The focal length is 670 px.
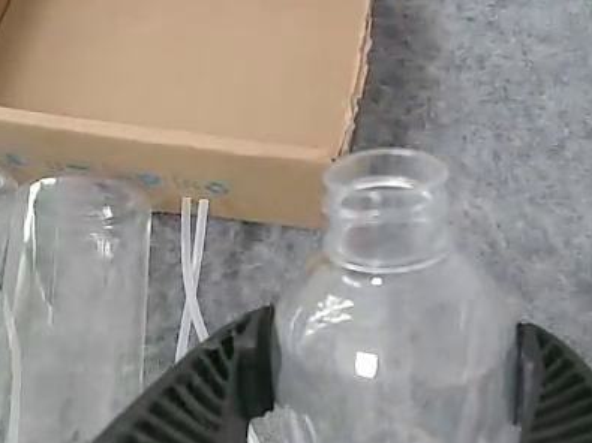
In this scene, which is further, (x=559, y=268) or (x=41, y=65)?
(x=41, y=65)

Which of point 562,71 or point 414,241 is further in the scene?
point 562,71

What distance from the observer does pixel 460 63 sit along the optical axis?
0.277 m

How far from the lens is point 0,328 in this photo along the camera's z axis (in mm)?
244

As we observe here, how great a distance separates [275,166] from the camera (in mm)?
208

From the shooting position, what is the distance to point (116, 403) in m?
0.230

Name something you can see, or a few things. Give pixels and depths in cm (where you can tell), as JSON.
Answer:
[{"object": "upright clear bottle", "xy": [387, 319]}, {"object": "box wall", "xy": [101, 154], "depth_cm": 22.6}]

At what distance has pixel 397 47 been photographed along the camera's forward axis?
0.928ft

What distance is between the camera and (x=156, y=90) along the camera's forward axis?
0.280m

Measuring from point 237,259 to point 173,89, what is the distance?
0.261 feet

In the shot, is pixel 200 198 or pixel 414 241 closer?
pixel 414 241

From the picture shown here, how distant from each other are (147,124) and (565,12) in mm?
182

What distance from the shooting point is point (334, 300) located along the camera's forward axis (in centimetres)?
12.6

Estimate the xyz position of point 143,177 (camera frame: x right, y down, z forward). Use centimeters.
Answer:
(-5.1, -1.5, 23.4)

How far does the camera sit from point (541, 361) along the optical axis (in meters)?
0.113

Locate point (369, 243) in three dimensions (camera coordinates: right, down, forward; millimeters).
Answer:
(14, 4, 126)

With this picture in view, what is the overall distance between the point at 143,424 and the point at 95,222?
0.169 meters

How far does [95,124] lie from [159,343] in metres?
0.076
